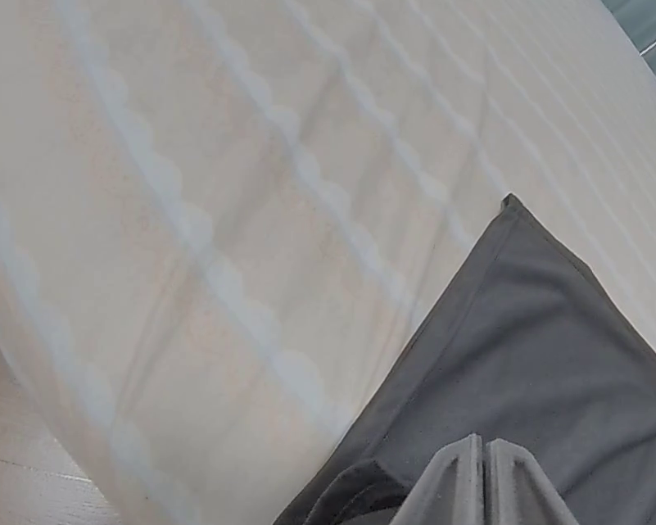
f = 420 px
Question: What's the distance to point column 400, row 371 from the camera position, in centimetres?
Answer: Depth: 21.8 centimetres.

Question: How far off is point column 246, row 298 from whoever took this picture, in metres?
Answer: Estimated at 0.207 metres.

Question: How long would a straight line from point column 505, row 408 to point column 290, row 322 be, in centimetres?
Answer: I'd say 13.6 centimetres.

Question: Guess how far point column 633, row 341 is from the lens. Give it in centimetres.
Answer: About 30.6 centimetres from the camera.

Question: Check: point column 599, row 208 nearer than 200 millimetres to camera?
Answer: No

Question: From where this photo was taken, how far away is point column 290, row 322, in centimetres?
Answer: It's roughly 21.1 centimetres from the lens.

